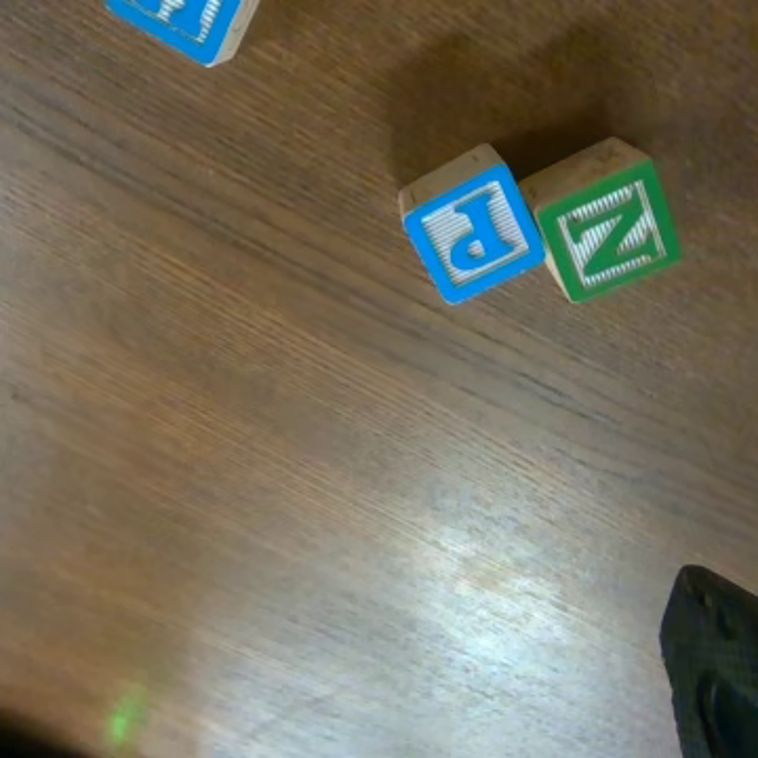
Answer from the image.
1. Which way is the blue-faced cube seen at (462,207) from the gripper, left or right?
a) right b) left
a) right
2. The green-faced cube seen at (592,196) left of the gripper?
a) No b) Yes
a) No
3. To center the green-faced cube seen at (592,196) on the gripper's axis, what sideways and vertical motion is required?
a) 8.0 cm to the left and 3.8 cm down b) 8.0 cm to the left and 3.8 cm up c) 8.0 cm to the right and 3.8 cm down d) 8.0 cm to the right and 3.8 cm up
d) 8.0 cm to the right and 3.8 cm up
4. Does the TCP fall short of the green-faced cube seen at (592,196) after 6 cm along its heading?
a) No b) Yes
b) Yes
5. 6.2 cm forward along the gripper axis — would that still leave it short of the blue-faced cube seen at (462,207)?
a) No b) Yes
b) Yes
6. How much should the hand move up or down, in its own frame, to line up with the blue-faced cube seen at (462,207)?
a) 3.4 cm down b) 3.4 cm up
b) 3.4 cm up
